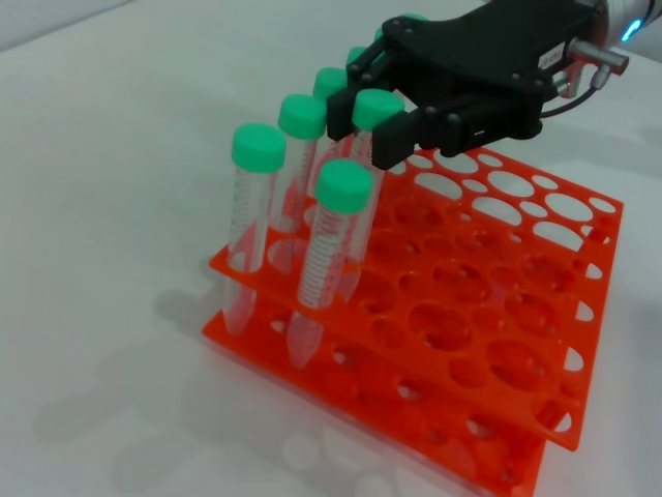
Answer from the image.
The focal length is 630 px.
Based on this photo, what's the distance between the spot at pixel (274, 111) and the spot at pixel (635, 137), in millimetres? 342 mm
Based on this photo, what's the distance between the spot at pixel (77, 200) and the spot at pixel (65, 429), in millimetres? 151 mm
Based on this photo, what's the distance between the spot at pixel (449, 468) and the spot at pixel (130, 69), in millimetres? 380 mm
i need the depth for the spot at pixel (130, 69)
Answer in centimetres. 49.5 cm
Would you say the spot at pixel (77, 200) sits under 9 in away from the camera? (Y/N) N
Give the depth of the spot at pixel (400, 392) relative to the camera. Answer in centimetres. 30.9 cm
